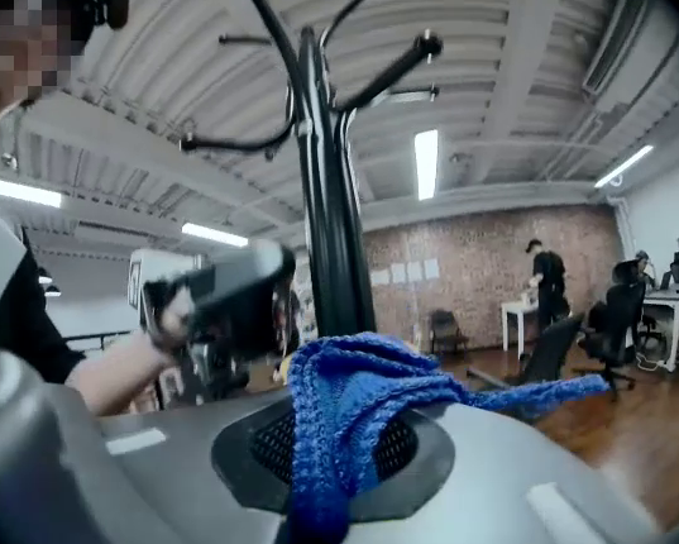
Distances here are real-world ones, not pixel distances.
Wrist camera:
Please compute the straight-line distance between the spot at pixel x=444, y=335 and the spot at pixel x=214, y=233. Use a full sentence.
A straight line from the spot at pixel x=444, y=335 to the spot at pixel x=214, y=233 would be 4.039 m long.
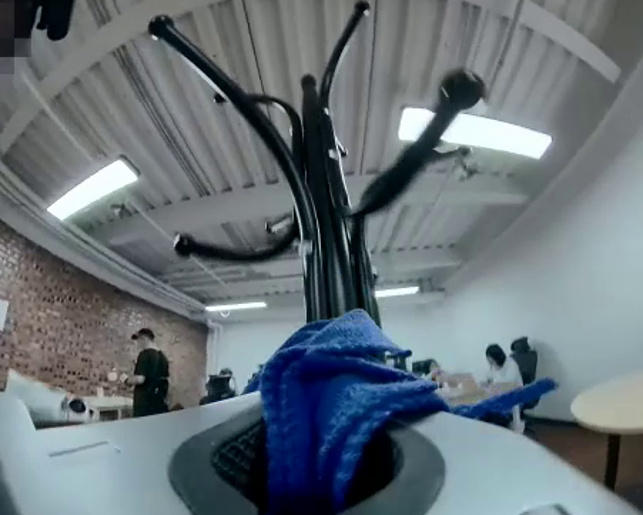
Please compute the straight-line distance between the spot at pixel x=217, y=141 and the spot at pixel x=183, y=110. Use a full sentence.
A straight line from the spot at pixel x=217, y=141 to the spot at pixel x=183, y=110 would be 0.392 m long.
